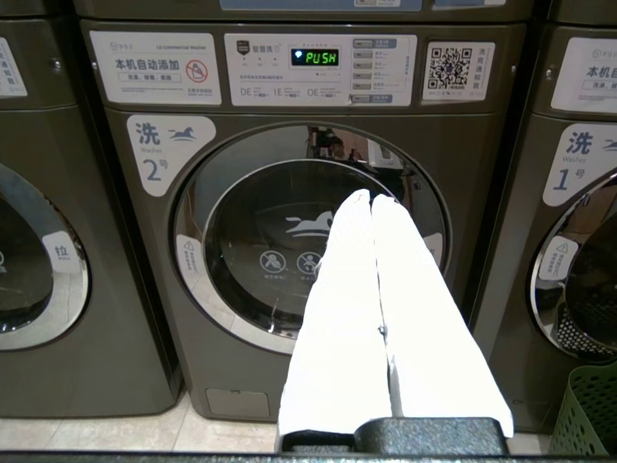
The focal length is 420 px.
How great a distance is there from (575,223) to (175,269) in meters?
0.763

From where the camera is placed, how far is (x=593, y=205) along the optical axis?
0.708 meters

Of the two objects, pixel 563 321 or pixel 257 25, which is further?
pixel 563 321

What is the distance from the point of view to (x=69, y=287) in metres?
0.908

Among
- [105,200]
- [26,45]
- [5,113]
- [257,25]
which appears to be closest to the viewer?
[257,25]

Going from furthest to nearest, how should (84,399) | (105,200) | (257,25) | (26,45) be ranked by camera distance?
(84,399) → (105,200) → (26,45) → (257,25)

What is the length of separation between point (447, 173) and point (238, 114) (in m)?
0.364

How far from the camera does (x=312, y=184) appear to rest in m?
0.752

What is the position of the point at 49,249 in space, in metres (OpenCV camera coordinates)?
(-0.509, 0.036, 0.858)

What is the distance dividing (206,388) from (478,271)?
0.718 meters

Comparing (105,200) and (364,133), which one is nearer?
(364,133)

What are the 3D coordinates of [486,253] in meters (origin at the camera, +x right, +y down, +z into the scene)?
(0.365, 0.044, 0.846)

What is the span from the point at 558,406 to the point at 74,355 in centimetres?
118.1

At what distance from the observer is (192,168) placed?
0.735 m

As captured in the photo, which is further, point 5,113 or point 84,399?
point 84,399

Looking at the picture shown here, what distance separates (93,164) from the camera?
2.551 ft

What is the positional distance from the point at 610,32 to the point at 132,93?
0.704 m

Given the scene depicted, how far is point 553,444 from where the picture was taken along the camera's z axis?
0.949 metres

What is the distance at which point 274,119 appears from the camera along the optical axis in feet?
2.220

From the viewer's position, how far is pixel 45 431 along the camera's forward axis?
3.788 ft

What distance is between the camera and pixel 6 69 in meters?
0.670

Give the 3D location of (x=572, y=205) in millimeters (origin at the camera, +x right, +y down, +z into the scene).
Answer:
(463, -46, 712)

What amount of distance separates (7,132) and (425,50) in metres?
0.687
